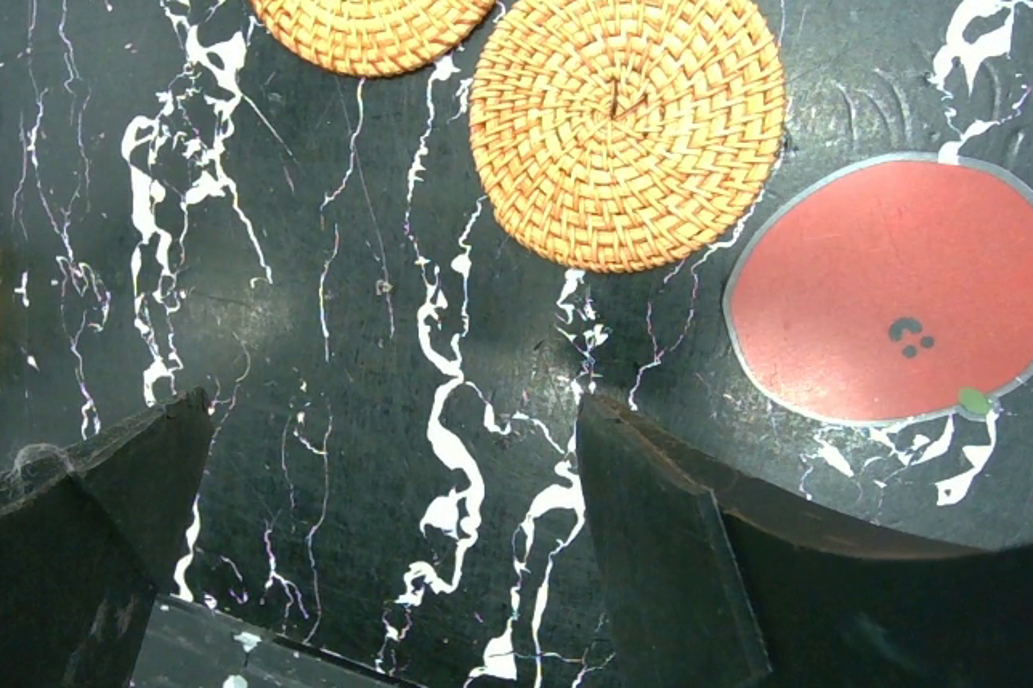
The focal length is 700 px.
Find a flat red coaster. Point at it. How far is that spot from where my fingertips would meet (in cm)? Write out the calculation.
Where the fingertips would meet: pixel (386, 409), depth ≈ 14.9 cm
Flat red coaster: pixel (900, 289), depth ≈ 20.5 cm
Ahead = object depth - fingertip depth = 20.5 - 14.9 = 5.6 cm
Right of the fingertips ≈ 15.0 cm
Down from the fingertips ≈ -2.9 cm
Total distance = √(ahead² + right² + down²) = √(5.6² + 15.0² + (-2.9)²) = 16.3 cm
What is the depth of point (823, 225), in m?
0.209
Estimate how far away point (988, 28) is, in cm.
18.9
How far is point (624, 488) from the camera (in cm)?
11.3
